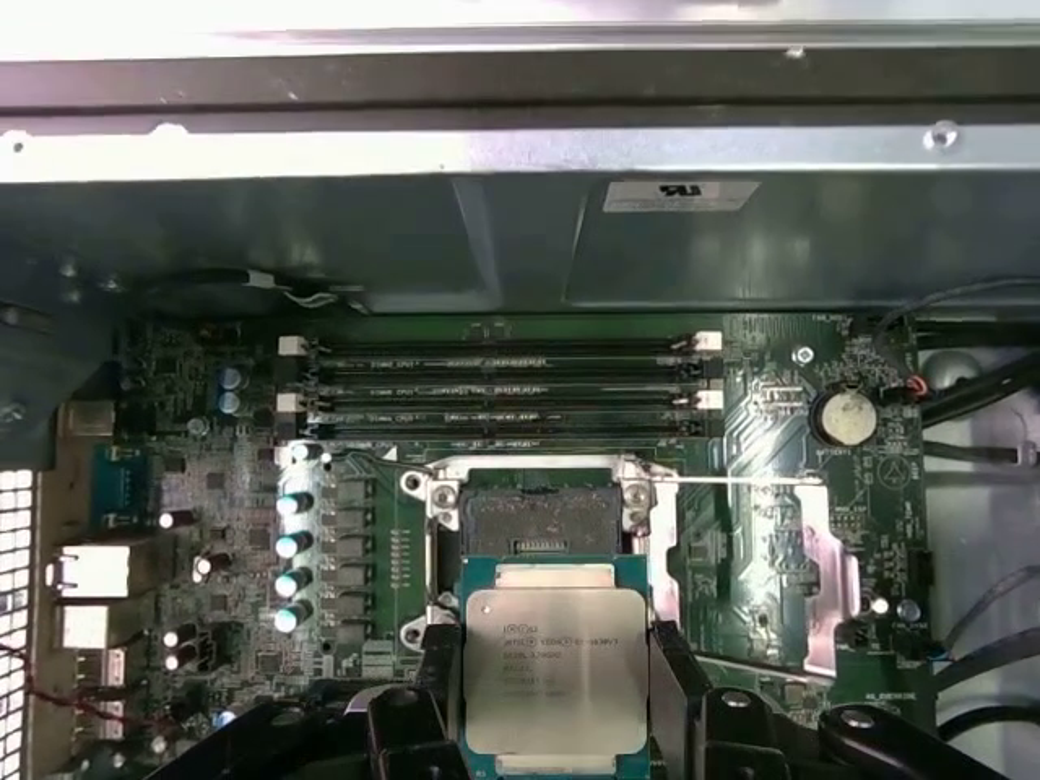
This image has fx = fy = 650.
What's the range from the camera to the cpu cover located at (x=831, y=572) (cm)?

18.9

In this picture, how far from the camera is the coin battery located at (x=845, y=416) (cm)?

23.4

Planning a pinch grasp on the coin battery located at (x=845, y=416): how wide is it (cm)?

2.3

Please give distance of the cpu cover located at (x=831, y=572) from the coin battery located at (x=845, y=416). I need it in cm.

6.9

